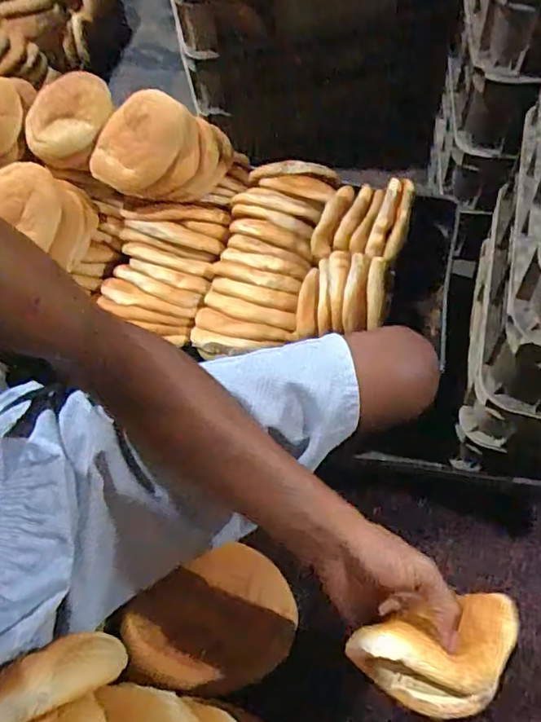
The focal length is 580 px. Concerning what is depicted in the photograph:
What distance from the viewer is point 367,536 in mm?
455

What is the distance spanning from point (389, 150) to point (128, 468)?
3.227 ft

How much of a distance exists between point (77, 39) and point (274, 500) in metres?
1.378

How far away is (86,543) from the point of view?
498 mm

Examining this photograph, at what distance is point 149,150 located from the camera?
2.847ft

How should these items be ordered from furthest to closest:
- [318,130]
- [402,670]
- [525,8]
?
1. [318,130]
2. [525,8]
3. [402,670]

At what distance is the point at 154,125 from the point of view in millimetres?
862

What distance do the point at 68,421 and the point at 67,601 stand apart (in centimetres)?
15.3

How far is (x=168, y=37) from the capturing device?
5.437 feet

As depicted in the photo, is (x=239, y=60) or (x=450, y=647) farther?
(x=239, y=60)

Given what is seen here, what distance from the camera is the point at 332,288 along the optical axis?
836mm

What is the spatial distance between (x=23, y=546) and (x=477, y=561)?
1.539 ft

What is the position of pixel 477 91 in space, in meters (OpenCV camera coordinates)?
(0.321, -0.417, 0.892)

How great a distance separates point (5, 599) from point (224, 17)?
0.988 m

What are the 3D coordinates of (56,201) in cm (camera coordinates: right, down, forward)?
(-32.9, -24.5, 88.7)

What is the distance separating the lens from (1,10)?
1.338 m

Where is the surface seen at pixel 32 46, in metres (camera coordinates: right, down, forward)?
(-0.532, -0.701, 1.286)

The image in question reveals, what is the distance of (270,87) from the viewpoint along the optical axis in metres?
1.147

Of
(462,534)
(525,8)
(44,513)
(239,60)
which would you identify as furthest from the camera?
(239,60)

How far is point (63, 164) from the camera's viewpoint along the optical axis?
0.900m

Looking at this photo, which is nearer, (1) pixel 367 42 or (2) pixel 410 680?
(2) pixel 410 680

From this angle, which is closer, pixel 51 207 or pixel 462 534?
pixel 462 534

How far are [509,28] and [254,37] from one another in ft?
1.491
